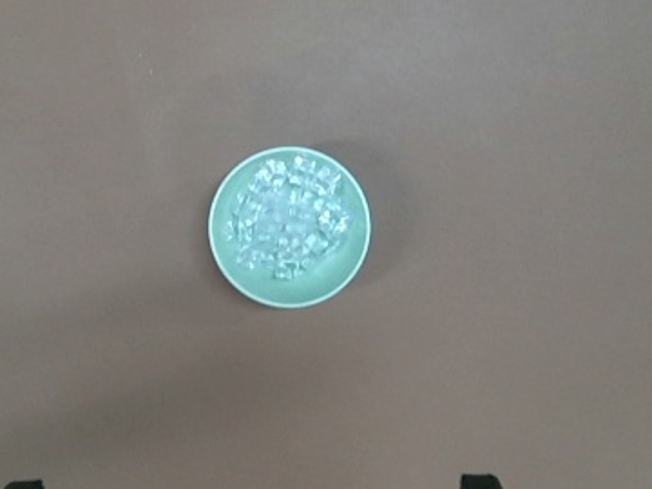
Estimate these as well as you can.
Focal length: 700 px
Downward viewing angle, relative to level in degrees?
82°
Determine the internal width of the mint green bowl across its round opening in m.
0.12 m
